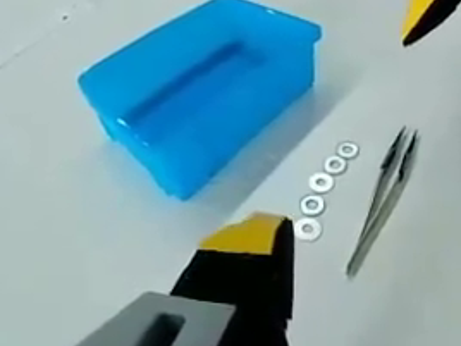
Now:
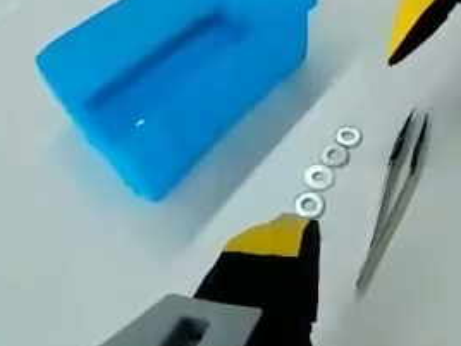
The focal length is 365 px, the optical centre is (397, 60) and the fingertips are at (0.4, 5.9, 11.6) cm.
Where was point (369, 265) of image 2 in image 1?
[359, 256]
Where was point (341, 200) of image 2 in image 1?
[339, 202]
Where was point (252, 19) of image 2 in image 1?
[265, 50]
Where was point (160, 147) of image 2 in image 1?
[192, 155]
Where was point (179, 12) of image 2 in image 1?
[203, 44]
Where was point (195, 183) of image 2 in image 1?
[219, 185]
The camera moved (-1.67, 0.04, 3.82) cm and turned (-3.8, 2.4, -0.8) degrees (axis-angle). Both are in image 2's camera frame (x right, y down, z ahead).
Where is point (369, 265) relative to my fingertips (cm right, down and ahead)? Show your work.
Match in image 1: (359, 256)
Lens distortion: large, but it mostly cancels out here
Corrected for the turn = (359, 256) rotated by (3.8, -2.4, 0.8) degrees = (342, 226)
Disparity in y = 226 - 265 = -39 px
Pixels from centre = 226 - 60 = 166 px
Depth = (focal length · move down - pixels from centre · move ahead) / disparity = (365 · 0.04 - 166 · 3.82) / (-39) = (14.6 - 634.12) / (-39) = -619.52 / (-39) = 15.9 cm
Right of the camera ≈ -1.4 cm
Down from the camera ≈ 10.1 cm
Offset = (right, down, depth) - fingertips = (-1.4, 10.1, 15.9) - (0.4, 5.9, 11.6) = (-1.8, 4.2, 4.3) cm
Would closing now pinch that exact spot? no
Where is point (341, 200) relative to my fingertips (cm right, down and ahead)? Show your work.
Match in image 1: (339, 202)
Lens distortion: large, but it mostly cancels out here
Corrected for the turn = (339, 202) rotated by (3.8, -2.4, 0.8) degrees = (323, 175)
Disparity in y = 175 - 200 = -25 px
Pixels from centre = 175 - 60 = 115 px
Depth = (focal length · move down - pixels from centre · move ahead) / disparity = (365 · 0.04 - 115 · 3.82) / (-25) = (14.6 - 439.3) / (-25) = -424.7 / (-25) = 17.0 cm
Right of the camera ≈ -2.8 cm
Down from the camera ≈ 7.0 cm
Offset = (right, down, depth) - fingertips = (-2.8, 7.0, 17.0) - (0.4, 5.9, 11.6) = (-3.2, 1.1, 5.4) cm
Would closing now pinch that exact spot? no
